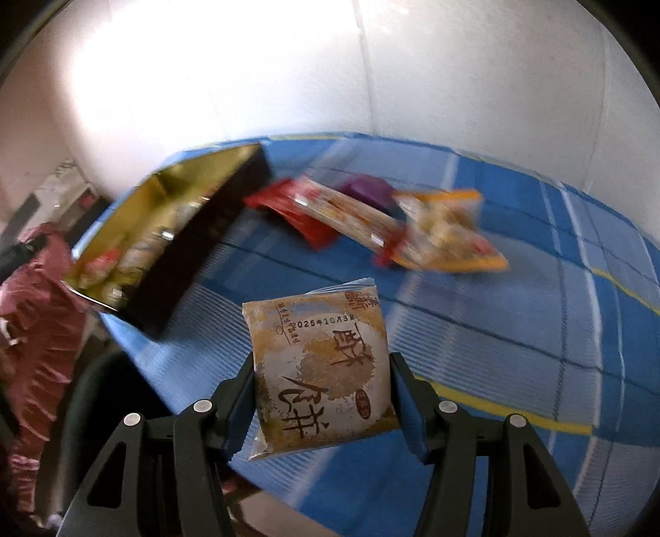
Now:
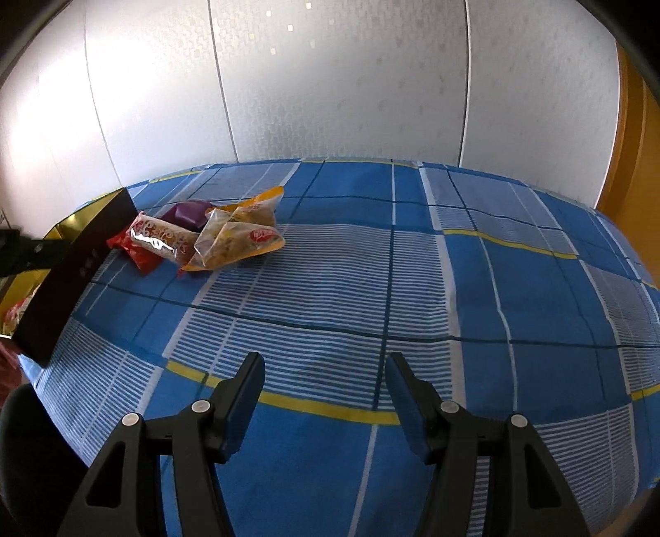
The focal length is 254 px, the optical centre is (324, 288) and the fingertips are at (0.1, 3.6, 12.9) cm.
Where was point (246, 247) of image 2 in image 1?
[469, 256]
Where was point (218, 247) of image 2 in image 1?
[441, 249]
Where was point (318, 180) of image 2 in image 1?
[484, 182]
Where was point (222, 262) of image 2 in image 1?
[442, 264]
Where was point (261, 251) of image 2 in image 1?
[486, 264]
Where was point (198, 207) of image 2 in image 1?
[381, 187]
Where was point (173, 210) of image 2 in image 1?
[349, 184]
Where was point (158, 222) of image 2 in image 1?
[342, 197]
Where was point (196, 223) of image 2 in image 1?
[385, 205]
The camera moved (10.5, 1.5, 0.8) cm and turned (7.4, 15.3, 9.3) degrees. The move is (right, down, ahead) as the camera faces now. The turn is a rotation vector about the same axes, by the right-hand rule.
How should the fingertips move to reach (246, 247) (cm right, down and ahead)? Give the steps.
In image 1: (469, 256)
Lens distortion: too large to triangulate
Estimated depth: about 16.4 cm
Right of the camera: about -5.3 cm
Down from the camera: about -2.8 cm
From the fingertips = (right, down, depth) - fingertips = (-5.3, -2.8, 16.4) - (0.1, 3.6, 12.9) = (-5.4, -6.4, 3.5) cm
Between the fingers? no
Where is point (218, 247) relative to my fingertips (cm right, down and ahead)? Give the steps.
In image 1: (441, 249)
Lens distortion: too large to triangulate
Estimated depth: about 16.5 cm
Right of the camera: about -7.4 cm
Down from the camera: about -2.9 cm
From the fingertips = (right, down, depth) - fingertips = (-7.4, -2.9, 16.5) - (0.1, 3.6, 12.9) = (-7.5, -6.5, 3.6) cm
Between the fingers? no
